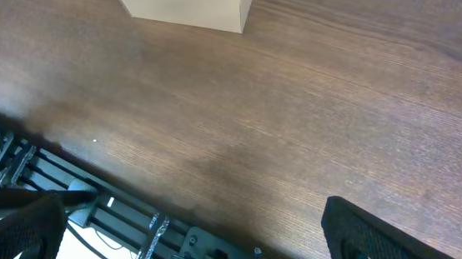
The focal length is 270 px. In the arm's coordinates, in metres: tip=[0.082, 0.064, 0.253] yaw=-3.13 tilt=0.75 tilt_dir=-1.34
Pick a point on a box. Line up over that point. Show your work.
Box: pixel (208, 5)
Spot straight below the gripper: (236, 195)
Offset right in the image ≈ -0.025 m
Offset up in the image ≈ 0.240 m
Image right, in the arm's axes = (cos(yaw), sin(yaw)) = (cos(-3.13), sin(-3.13)) = (-1.000, -0.012)
Image up, in the arm's axes = (-sin(yaw), cos(yaw)) = (0.012, -1.000)
Move = offset right × image right + offset up × image up = -0.025 × (-1.000, -0.012) + 0.240 × (0.012, -1.000) = (0.028, -0.240) m
New position = tip + move = (0.082, 0.064) + (0.028, -0.240) = (0.110, -0.176) m
Distance to move = √(0.028² + (-0.240)²) = 0.242 m
Lined up before the move (within 0.02 m)? 0.242 ≥ 0.02, so no
